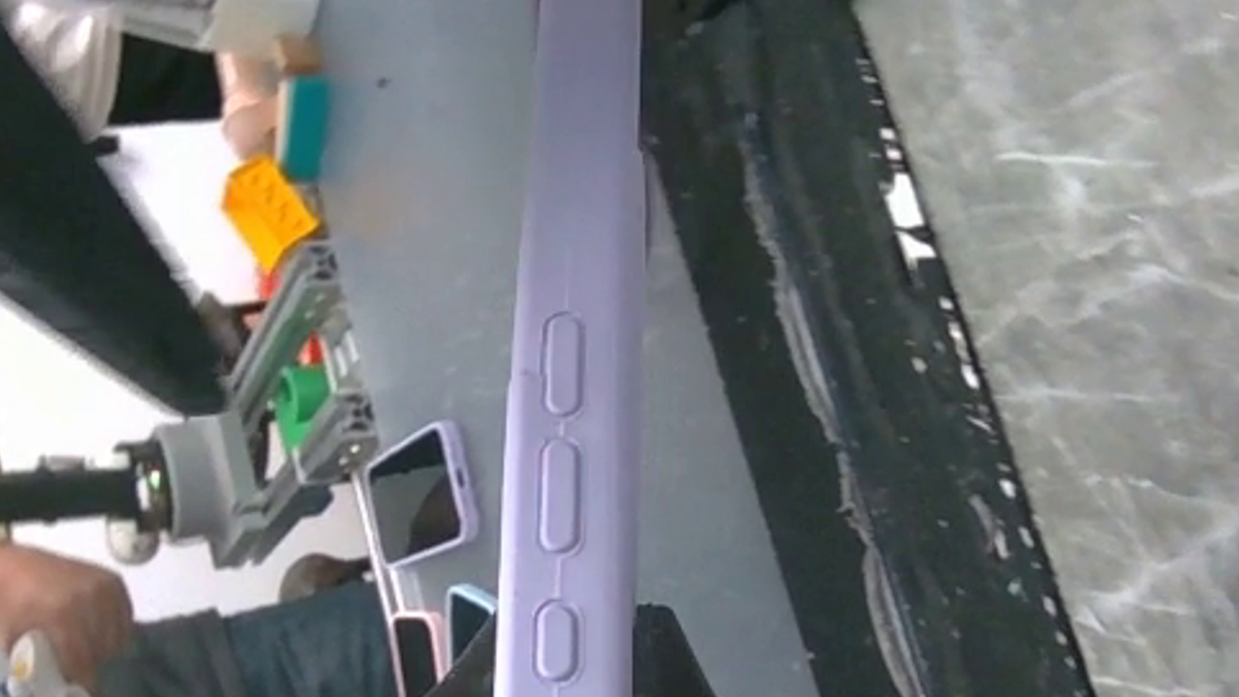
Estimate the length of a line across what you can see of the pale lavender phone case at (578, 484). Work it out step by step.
Actual size ≈ 1.2 cm
Endpoints: (505, 483), (636, 485)
Apparent size = √((636 − 505)² + (485 − 483)²) = 131 px
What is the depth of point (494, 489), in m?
0.652
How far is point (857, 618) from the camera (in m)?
0.410
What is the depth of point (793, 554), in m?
0.435
